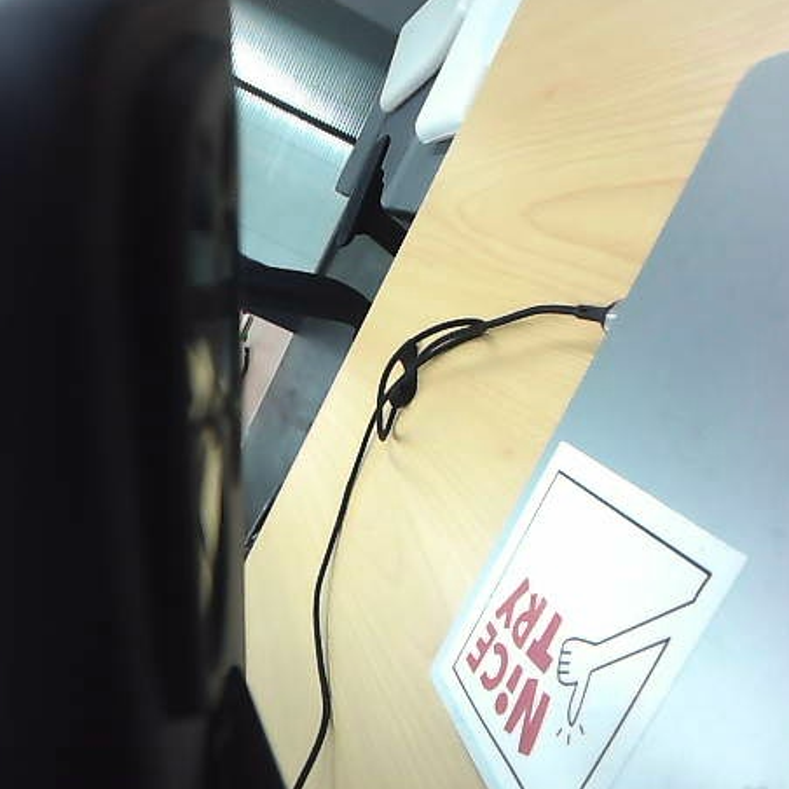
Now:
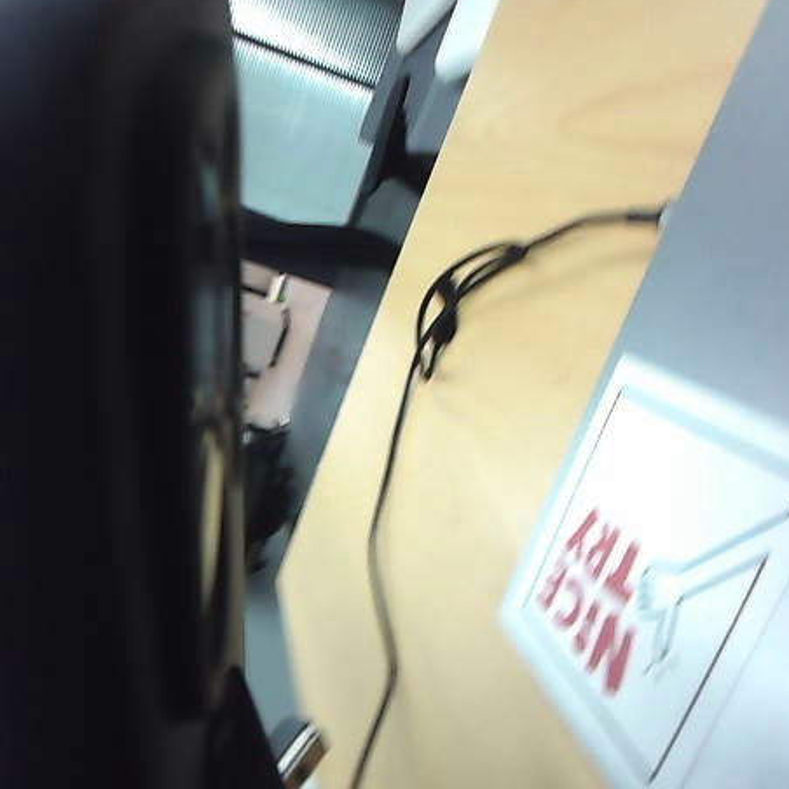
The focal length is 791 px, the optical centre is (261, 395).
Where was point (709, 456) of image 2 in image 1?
[628, 542]
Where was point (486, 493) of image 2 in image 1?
[429, 553]
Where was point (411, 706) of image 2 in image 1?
[340, 748]
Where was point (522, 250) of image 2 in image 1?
[482, 327]
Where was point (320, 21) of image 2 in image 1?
[309, 73]
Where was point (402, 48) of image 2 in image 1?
[385, 106]
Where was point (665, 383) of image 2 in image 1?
[596, 471]
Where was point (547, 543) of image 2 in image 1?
[480, 608]
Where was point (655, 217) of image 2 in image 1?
[602, 314]
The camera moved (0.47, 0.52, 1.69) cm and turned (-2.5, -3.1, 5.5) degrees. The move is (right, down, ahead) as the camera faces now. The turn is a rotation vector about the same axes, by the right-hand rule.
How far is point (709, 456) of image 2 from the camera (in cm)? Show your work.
Same point in image 1: (628, 542)
Lens distortion: small
Without the rotation = (628, 542) rotated by (2.5, 3.1, -5.5) degrees = (690, 472)
Parallax in x = 690 - 709 = -19 px
Pixels from centre = 690 - 261 = 429 px
Depth = (focal length * move right - pixels from centre * move ahead) / parallax = (791 * 0.47 - 429 * 1.69) / (-19) = (371.77 - 725.01) / (-19) = -353.24 / (-19) = 18.6 cm
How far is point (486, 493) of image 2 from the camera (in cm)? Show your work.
Same point in image 1: (429, 553)
Lens distortion: small
Without the rotation = (429, 553) rotated by (2.5, 3.1, -5.5) degrees = (486, 500)
Parallax in y = 500 - 493 = 7 px, too small to triangulate
Estimated depth ≈ 34.7 cm
